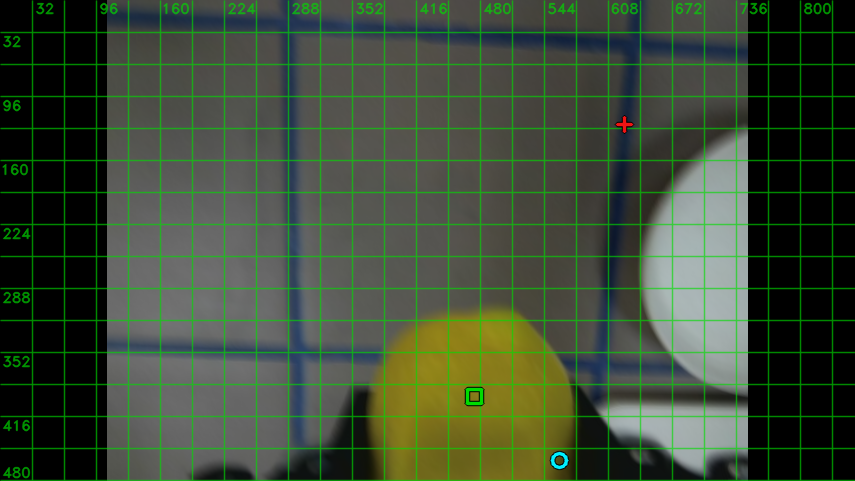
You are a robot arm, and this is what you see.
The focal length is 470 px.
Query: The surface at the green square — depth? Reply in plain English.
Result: Along the camera's viewing axis, the surface at the green square is 12.6 centimetres out.
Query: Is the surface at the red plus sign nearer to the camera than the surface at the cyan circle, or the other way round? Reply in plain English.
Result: Looking at the surface at the cyan circle and the surface at the red plus sign, what sits nearer the lens is the surface at the cyan circle.
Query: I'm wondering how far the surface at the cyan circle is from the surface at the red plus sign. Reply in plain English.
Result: Measured in 3D, the distance from the surface at the red plus sign to the surface at the cyan circle is 27.1 centimetres.
